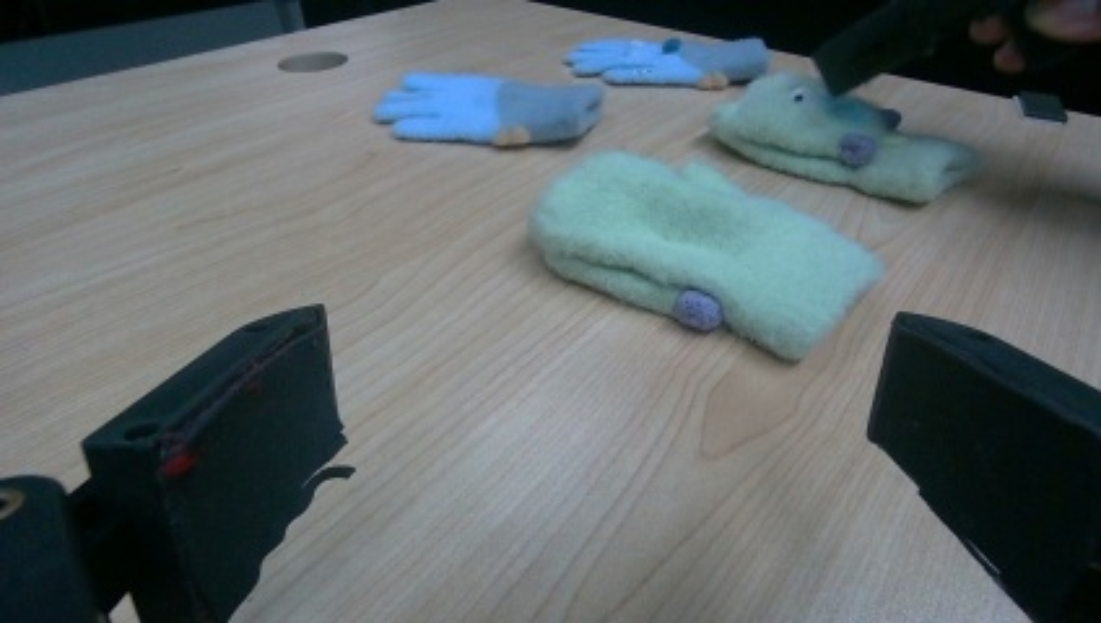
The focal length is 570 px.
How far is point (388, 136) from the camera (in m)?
0.311
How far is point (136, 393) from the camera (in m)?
0.167
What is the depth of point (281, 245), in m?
0.228
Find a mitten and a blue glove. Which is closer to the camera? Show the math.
Mitten: at (653, 232), depth ≈ 19.9 cm
Blue glove: at (447, 107), depth ≈ 31.9 cm
Comparison: 19.9 < 31.9
Closer: mitten
